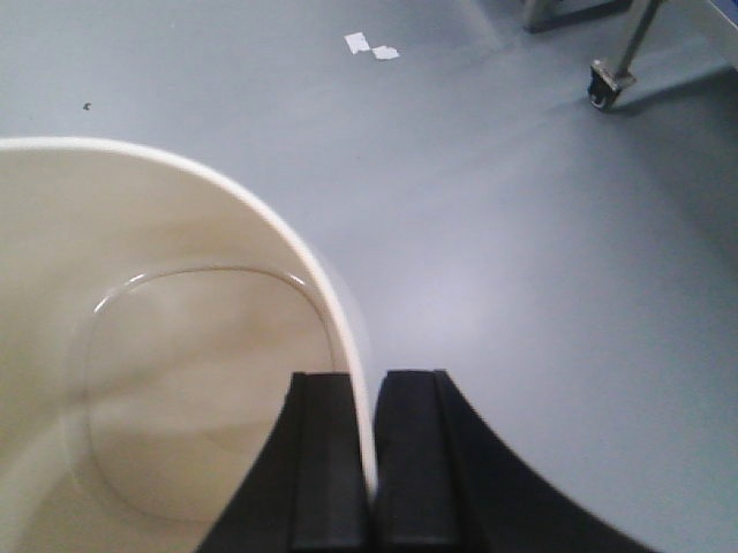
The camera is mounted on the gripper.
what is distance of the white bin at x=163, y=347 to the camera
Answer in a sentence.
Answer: In camera coordinates, the white bin at x=163, y=347 has a depth of 23 cm.
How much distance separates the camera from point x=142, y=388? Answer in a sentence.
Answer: The distance from the camera to point x=142, y=388 comes out to 23 cm.
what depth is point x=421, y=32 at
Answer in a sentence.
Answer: From the viewpoint of this photo, point x=421, y=32 is 156 cm away.
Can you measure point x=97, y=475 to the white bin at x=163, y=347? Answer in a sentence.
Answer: Point x=97, y=475 and the white bin at x=163, y=347 sit about 6 cm from each other.
